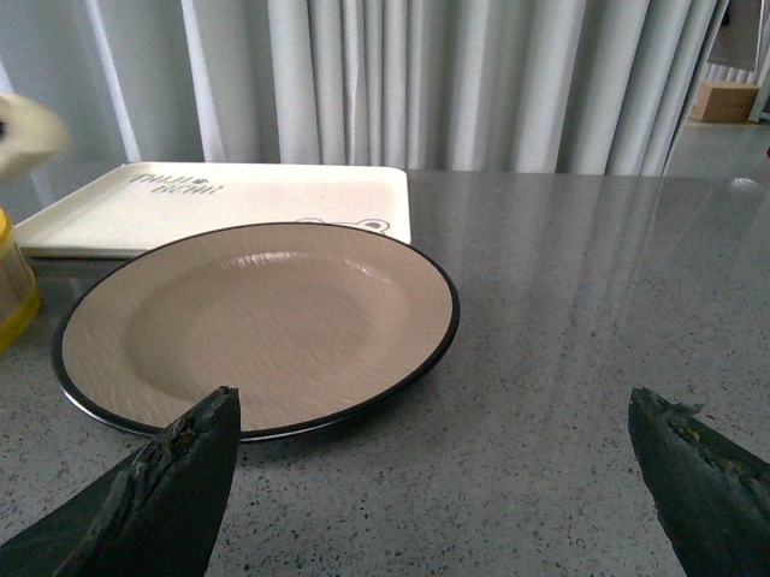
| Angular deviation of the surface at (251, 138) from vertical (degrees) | 5 |
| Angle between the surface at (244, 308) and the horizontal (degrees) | 8 |
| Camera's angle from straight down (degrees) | 61 |
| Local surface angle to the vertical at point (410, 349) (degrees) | 63 |
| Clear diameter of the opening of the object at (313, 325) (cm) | 19.8 |
